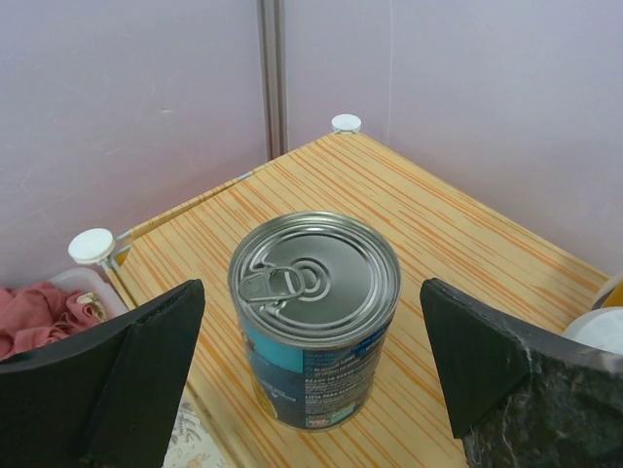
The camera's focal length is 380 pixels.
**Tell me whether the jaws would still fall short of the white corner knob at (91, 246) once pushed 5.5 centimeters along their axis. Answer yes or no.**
Yes.

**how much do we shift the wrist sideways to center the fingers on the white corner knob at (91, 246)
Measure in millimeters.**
Left: 191 millimeters.

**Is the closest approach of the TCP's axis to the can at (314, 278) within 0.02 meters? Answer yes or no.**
No.

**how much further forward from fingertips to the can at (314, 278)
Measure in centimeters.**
2.5 centimeters.

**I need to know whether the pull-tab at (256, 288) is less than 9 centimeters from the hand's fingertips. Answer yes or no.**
Yes.

